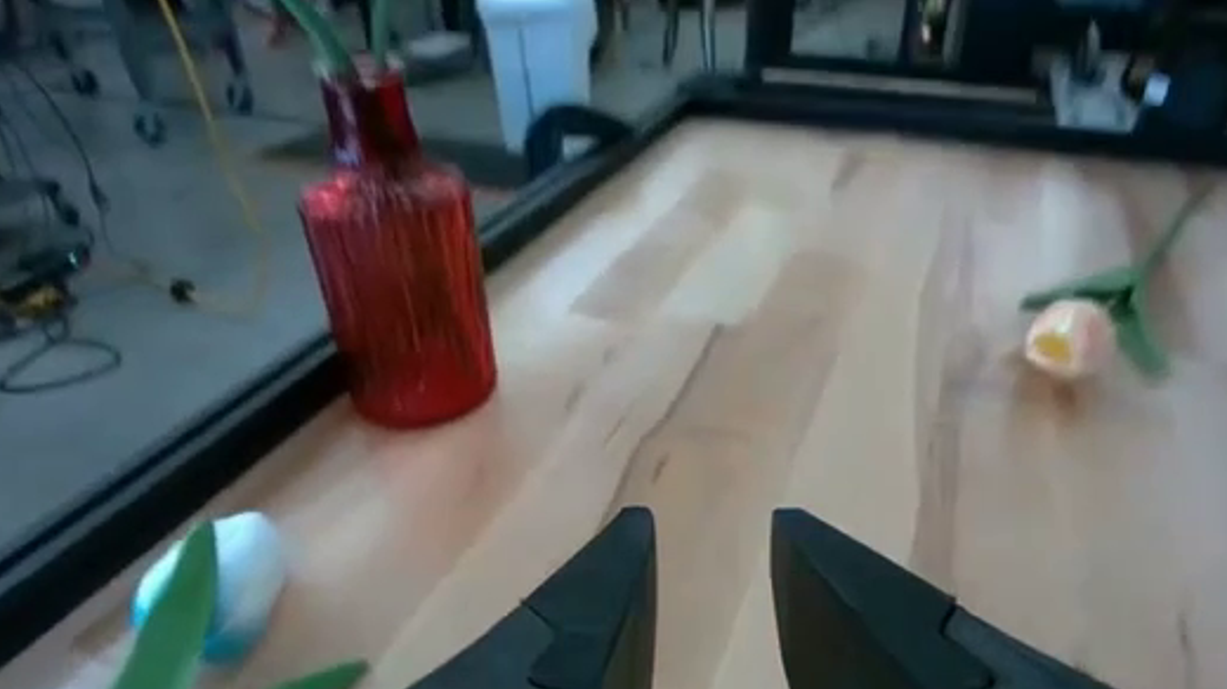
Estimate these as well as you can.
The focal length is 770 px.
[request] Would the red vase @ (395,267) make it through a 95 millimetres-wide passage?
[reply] yes
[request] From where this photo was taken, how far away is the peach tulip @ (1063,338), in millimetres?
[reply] approximately 296 millimetres
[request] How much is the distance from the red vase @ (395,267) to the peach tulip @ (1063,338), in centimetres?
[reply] approximately 25.2 centimetres
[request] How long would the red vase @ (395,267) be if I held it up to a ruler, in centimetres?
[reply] approximately 11.8 centimetres
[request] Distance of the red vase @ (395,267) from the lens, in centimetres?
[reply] approximately 26.0 centimetres
